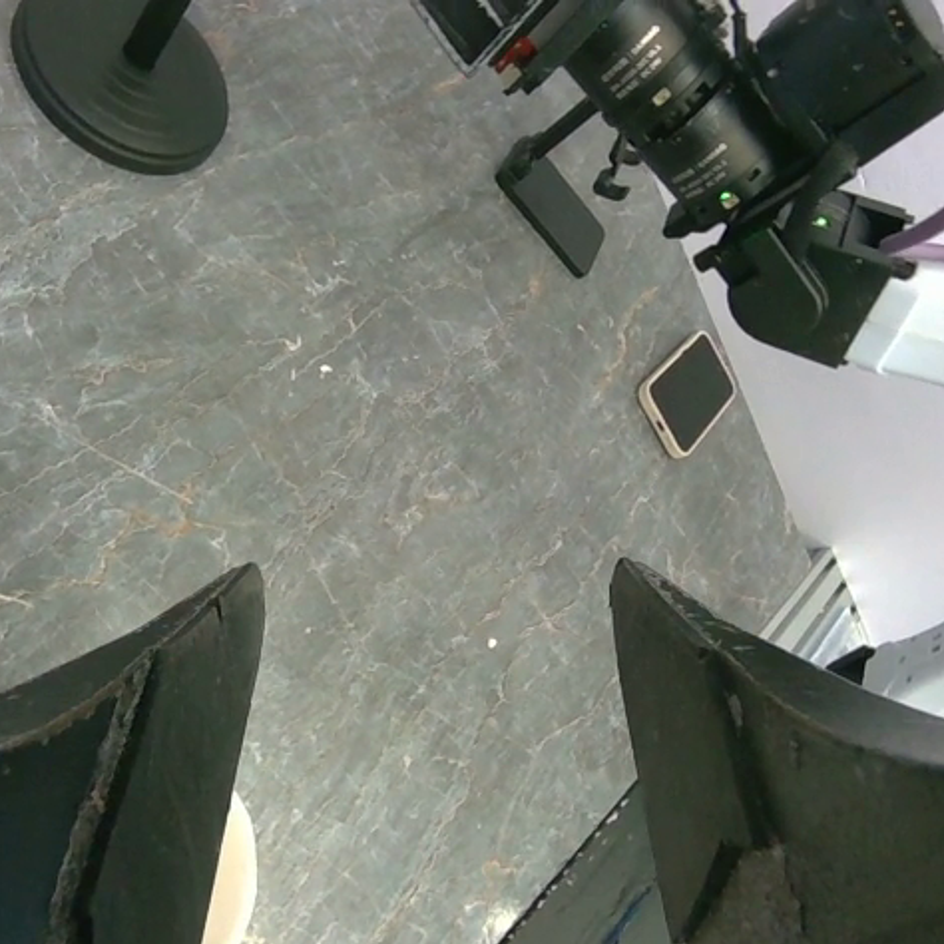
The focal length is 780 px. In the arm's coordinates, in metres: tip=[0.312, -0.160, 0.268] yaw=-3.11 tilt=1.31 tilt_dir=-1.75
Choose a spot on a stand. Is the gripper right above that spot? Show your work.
Stand: pixel (122, 74)
Spot straight below the gripper: (79, 685)
Gap right in the image ~ -0.033 m, after correcting for the viewing angle (in raw pixels, the point is right of the landing spot)
Gap up in the image ~ 0.309 m
Image right, in the arm's axes = (cos(yaw), sin(yaw)) = (cos(-3.11), sin(-3.11)) = (-1.000, -0.032)
Image up, in the arm's axes = (-sin(yaw), cos(yaw)) = (0.032, -1.000)
Move = gap right * image right + gap up * image up = -0.033 * (-1.000, -0.032) + 0.309 * (0.032, -1.000) = (0.043, -0.308) m
New position = tip + move = (0.312, -0.160) + (0.043, -0.308) = (0.355, -0.468) m
Distance to move = sqrt(0.043**2 + (-0.308)**2) = 0.311 m
Lined up (within 0.02 m)? 0.311 >= 0.02, so no
